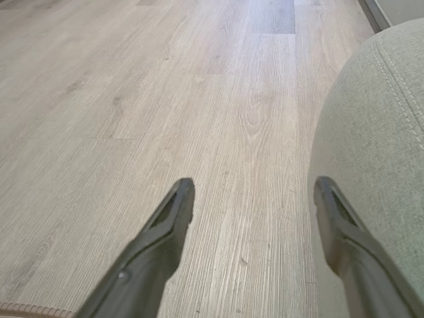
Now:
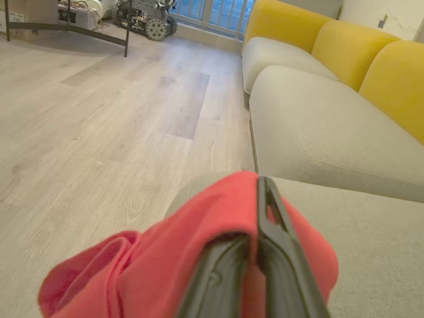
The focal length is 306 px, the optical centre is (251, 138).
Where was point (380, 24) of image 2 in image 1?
out of view
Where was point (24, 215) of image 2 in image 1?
[136, 147]
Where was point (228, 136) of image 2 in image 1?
[337, 21]
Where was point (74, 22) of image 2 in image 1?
out of view
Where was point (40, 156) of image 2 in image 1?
[136, 83]
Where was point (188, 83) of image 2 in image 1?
out of view
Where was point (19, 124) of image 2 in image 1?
[107, 55]
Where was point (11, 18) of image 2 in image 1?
out of view
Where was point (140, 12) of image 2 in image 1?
out of view
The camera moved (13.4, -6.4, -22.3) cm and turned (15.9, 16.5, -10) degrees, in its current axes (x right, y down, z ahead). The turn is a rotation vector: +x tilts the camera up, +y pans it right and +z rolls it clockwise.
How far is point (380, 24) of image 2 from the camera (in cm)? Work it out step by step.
Same point in image 1: out of view, so can't triangulate
Depth by eye ~ 234.9 cm
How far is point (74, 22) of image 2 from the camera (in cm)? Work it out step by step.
Same point in image 1: out of view, so can't triangulate
Depth by eye ~ 258.5 cm
